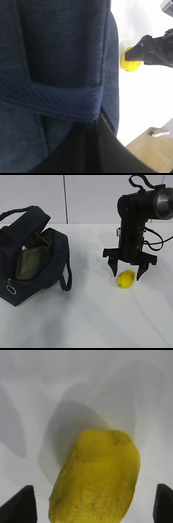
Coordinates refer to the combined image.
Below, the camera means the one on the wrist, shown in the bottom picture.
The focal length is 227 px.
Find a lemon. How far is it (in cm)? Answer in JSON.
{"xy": [95, 485], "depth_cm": 11.5}
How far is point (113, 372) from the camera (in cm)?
13.6
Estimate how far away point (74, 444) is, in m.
0.150
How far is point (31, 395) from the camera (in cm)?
13.6
